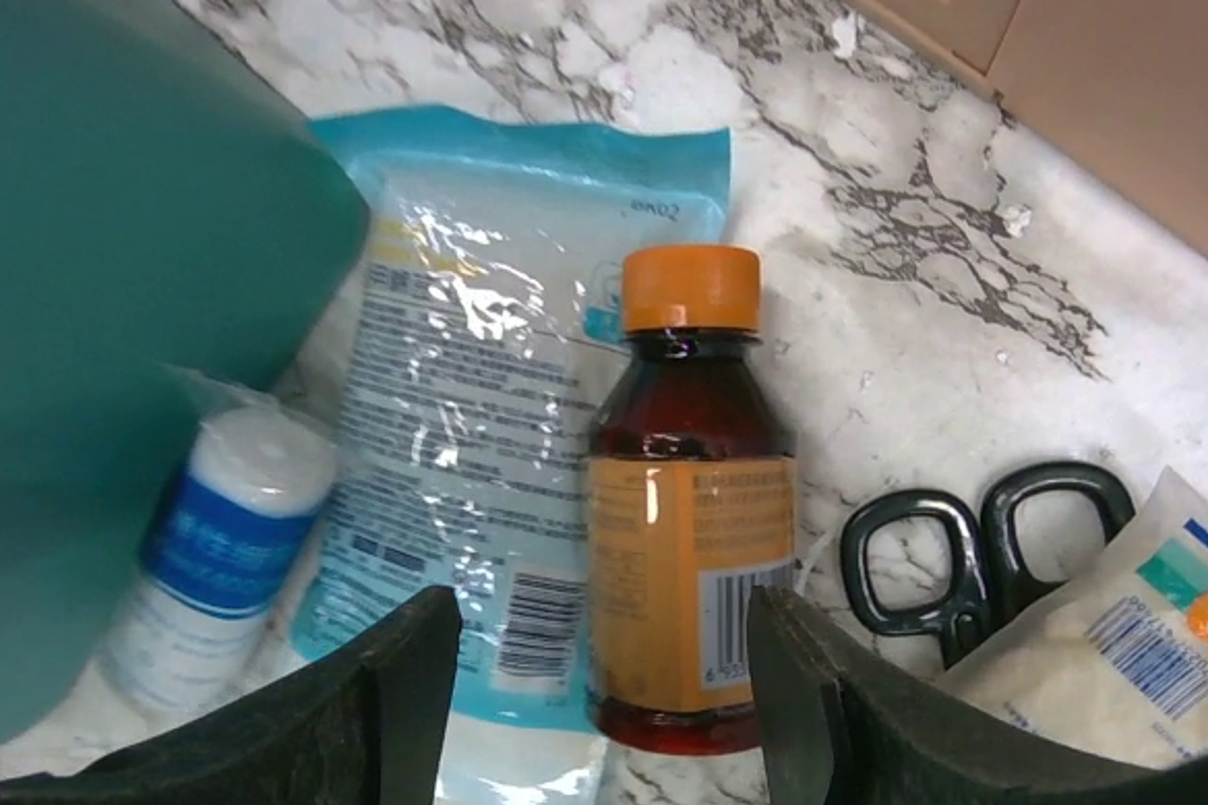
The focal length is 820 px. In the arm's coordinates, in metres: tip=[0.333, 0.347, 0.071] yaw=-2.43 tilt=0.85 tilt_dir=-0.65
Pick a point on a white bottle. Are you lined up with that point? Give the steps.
White bottle: pixel (232, 522)
Spot straight below the gripper: (615, 591)
Gap right in the picture ~ -0.085 m
Gap up in the picture ~ 0.013 m
Picture right, in the arm's axes = (cos(yaw), sin(yaw)) = (cos(-2.43), sin(-2.43)) = (-0.757, -0.653)
Picture up, in the arm's axes = (-sin(yaw), cos(yaw)) = (0.653, -0.757)
Move = gap right * picture right + gap up * picture up = -0.085 * (-0.757, -0.653) + 0.013 * (0.653, -0.757) = (0.073, 0.046) m
Goal = tip + move = (0.333, 0.347) + (0.073, 0.046) = (0.406, 0.393) m
Distance to move = sqrt(0.073**2 + 0.046**2) = 0.086 m
Lined up (within 0.02 m)? 0.086 >= 0.02, so no
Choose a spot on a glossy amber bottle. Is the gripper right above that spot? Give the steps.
Glossy amber bottle: pixel (691, 497)
Spot straight below the gripper: (615, 591)
Gap right in the picture ~ 0.016 m
Gap up in the picture ~ 0.019 m
Picture right, in the arm's axes = (cos(yaw), sin(yaw)) = (cos(-2.43), sin(-2.43)) = (-0.757, -0.653)
Picture up, in the arm's axes = (-sin(yaw), cos(yaw)) = (0.653, -0.757)
Move = gap right * picture right + gap up * picture up = 0.016 * (-0.757, -0.653) + 0.019 * (0.653, -0.757) = (0.000, -0.025) m
Goal = tip + move = (0.333, 0.347) + (0.000, -0.025) = (0.333, 0.322) m
Distance to move = sqrt(0.000**2 + (-0.025)**2) = 0.025 m
Lined up (within 0.02 m)? 0.025 >= 0.02, so no
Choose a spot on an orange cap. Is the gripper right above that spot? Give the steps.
Orange cap: pixel (673, 284)
Spot straight below the gripper: (615, 591)
Gap right in the picture ~ 0.011 m
Gap up in the picture ~ 0.059 m
Picture right, in the arm's axes = (cos(yaw), sin(yaw)) = (cos(-2.43), sin(-2.43)) = (-0.757, -0.653)
Picture up, in the arm's axes = (-sin(yaw), cos(yaw)) = (0.653, -0.757)
Move = gap right * picture right + gap up * picture up = 0.011 * (-0.757, -0.653) + 0.059 * (0.653, -0.757) = (0.030, -0.052) m
Goal = tip + move = (0.333, 0.347) + (0.030, -0.052) = (0.363, 0.295) m
Distance to move = sqrt(0.030**2 + (-0.052)**2) = 0.060 m
Lined up (within 0.02 m)? 0.060 >= 0.02, so no
